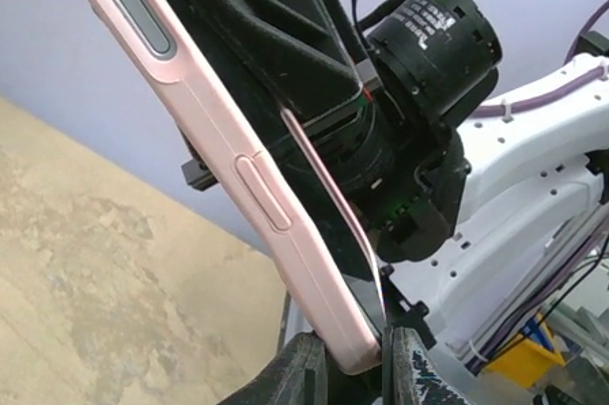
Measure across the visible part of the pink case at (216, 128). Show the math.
True size ≈ 1.1 cm
Opposite edges: (193, 145), (241, 112)
Size in the image = √((241 - 193)² + (145 - 112)²) = 58 px
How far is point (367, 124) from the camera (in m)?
0.27
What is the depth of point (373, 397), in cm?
52.2
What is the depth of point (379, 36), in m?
0.28
